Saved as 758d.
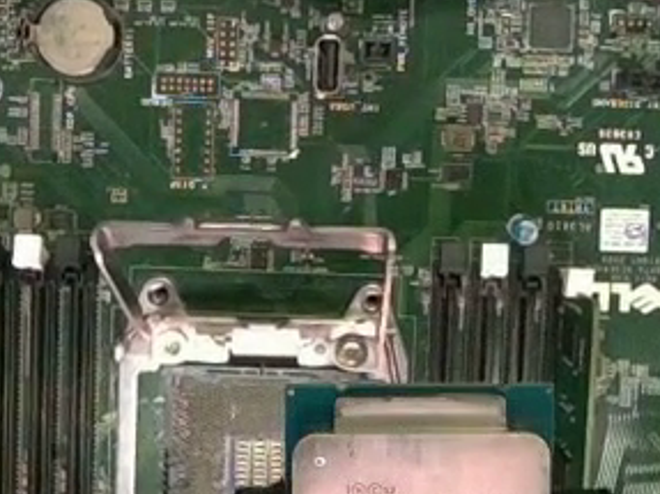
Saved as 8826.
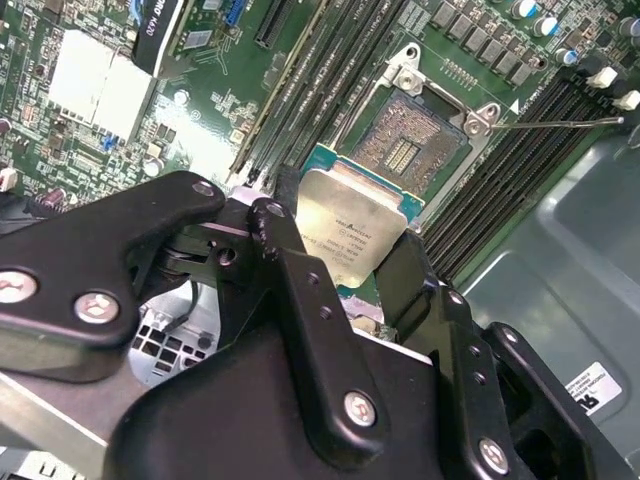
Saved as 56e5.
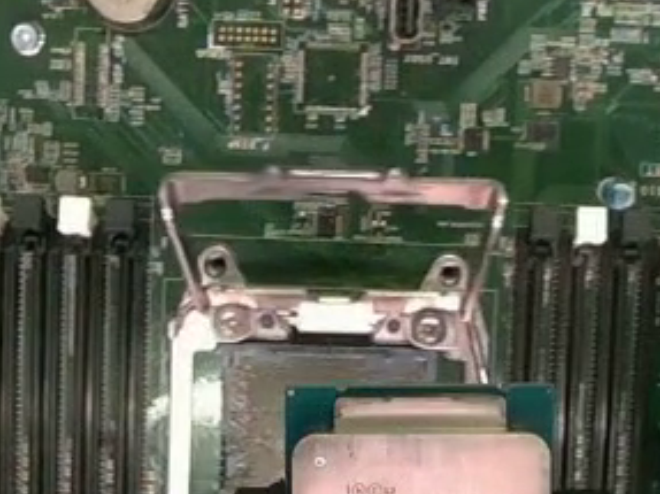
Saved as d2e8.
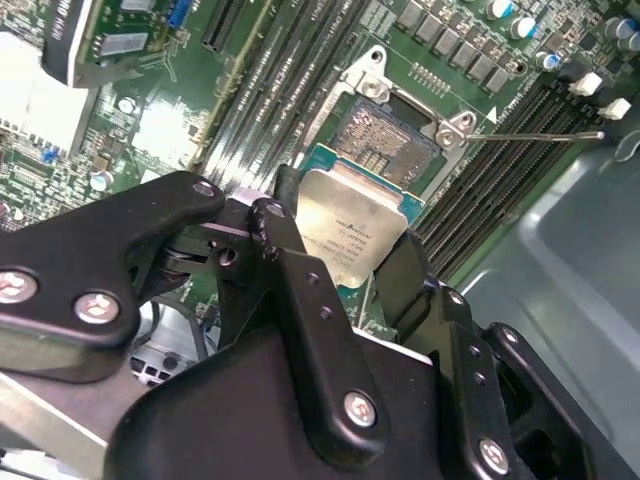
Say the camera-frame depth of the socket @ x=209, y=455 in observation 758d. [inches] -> 9.8 in
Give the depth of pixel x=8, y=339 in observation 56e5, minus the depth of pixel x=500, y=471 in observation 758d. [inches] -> 3.0 in
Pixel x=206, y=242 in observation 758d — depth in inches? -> 9.5 in
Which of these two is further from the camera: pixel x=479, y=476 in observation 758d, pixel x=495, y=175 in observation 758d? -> pixel x=495, y=175 in observation 758d
